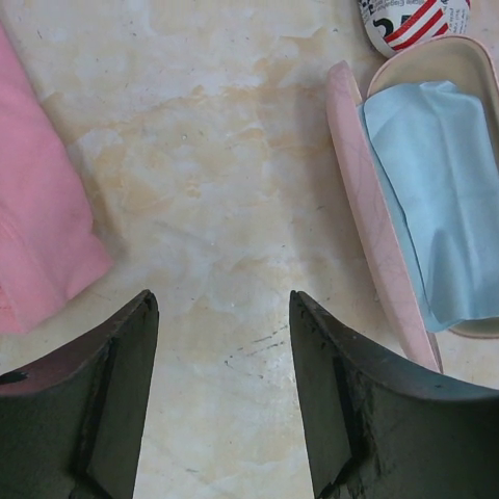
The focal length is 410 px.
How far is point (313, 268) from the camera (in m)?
0.225
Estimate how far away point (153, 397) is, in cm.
20.6
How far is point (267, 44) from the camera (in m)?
0.220
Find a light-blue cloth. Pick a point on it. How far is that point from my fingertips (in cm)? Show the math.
Where the fingertips would meet: at (224, 302), depth: about 14.9 cm
Light-blue cloth: at (439, 176), depth: about 22.2 cm
Forward = object depth - fingertip depth = 22.2 - 14.9 = 7.3 cm
Right of the fingertips: about 11.9 cm
Down from the fingertips: about -6.0 cm
Total distance = sqrt(forward^2 + right^2 + down^2) = sqrt(7.3^2 + 11.9^2 + (-6.0)^2) = 15.2 cm
